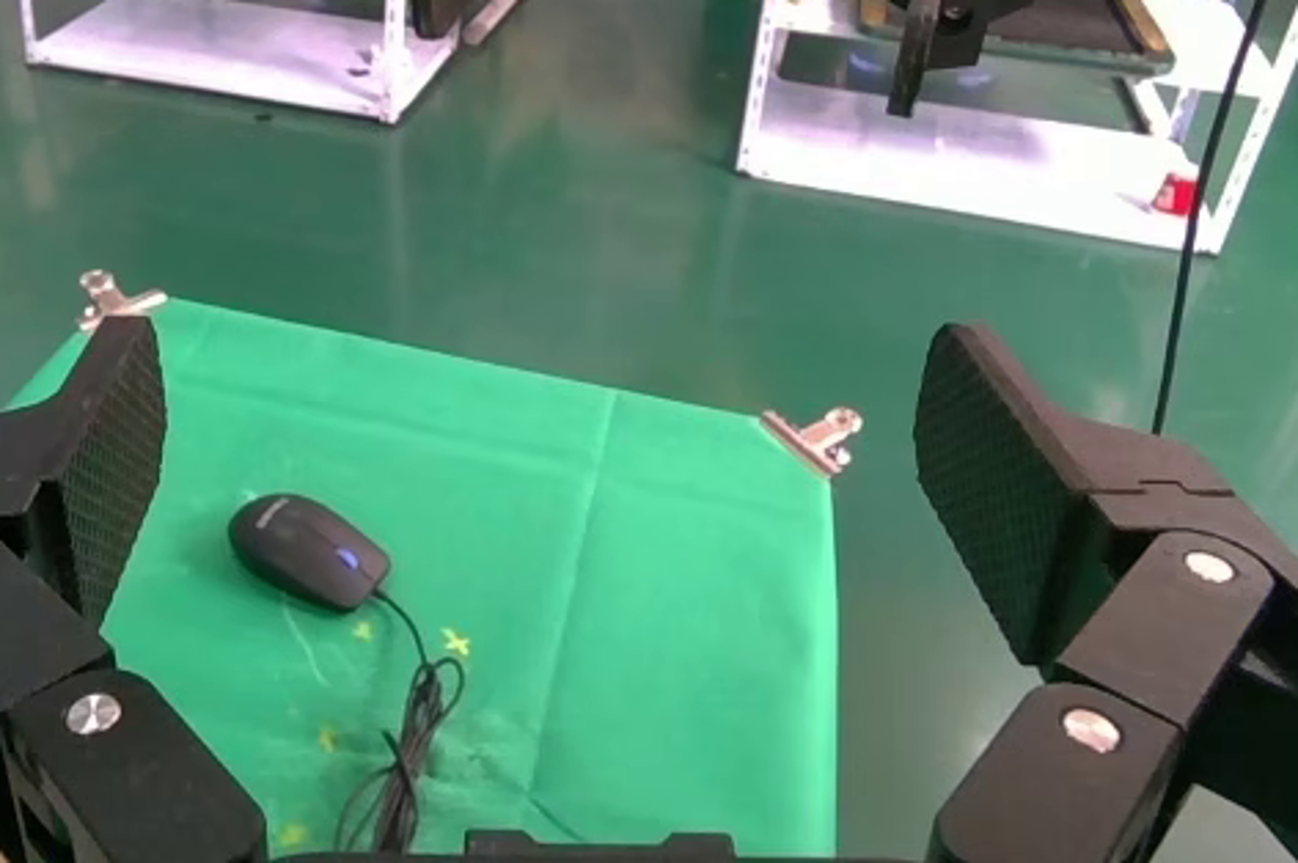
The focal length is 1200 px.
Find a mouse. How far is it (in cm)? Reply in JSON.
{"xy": [298, 545], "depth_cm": 74.0}
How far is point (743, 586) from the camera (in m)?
0.773
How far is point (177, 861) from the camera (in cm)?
7.4
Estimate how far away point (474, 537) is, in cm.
79.6
